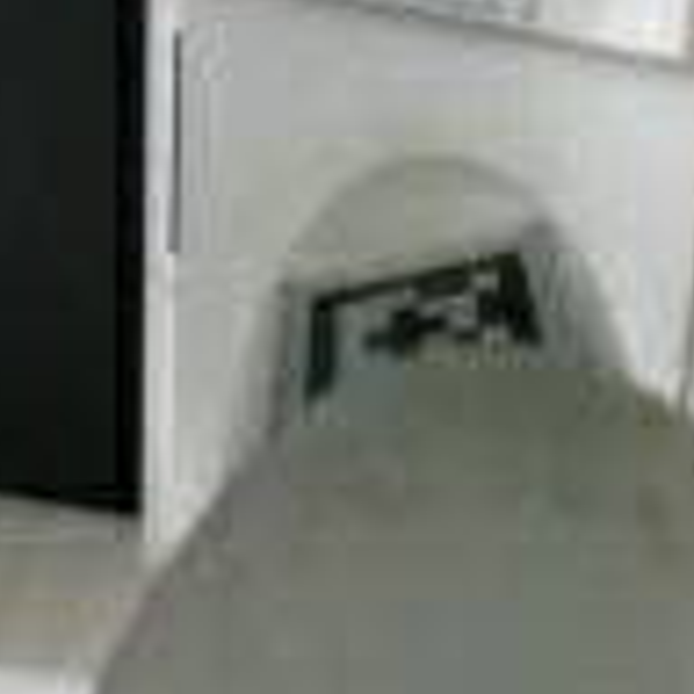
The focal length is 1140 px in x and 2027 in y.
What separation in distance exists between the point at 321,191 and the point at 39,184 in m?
0.084

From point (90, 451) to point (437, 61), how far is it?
103 mm

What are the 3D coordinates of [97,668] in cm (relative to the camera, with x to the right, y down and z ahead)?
(-3.8, 2.8, 17.8)

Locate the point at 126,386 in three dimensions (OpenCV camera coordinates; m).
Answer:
(-0.038, 0.004, 0.199)

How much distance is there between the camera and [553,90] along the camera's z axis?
11.8 centimetres

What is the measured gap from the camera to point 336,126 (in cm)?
12.0

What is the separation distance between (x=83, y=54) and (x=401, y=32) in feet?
0.271

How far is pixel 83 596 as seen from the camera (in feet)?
0.621

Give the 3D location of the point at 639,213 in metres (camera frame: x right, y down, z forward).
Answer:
(0.031, -0.008, 0.120)

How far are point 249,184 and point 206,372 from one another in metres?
0.013

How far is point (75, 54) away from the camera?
7.31 inches

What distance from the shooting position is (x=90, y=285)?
0.639 feet

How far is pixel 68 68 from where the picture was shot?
0.186m

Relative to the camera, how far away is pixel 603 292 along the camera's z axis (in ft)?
0.401

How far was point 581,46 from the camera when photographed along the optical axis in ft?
0.390

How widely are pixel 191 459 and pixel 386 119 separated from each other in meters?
0.031

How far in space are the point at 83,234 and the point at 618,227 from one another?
10.2cm

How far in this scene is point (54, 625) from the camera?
7.27 inches
